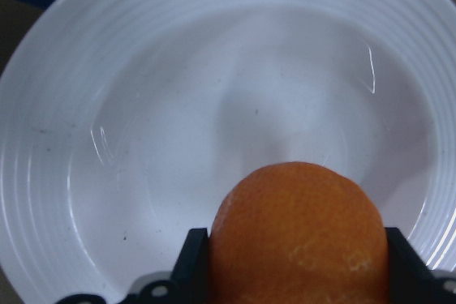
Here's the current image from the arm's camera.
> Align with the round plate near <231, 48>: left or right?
Left, no doubt.
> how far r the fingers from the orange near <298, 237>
Around 45mm, I'd say.
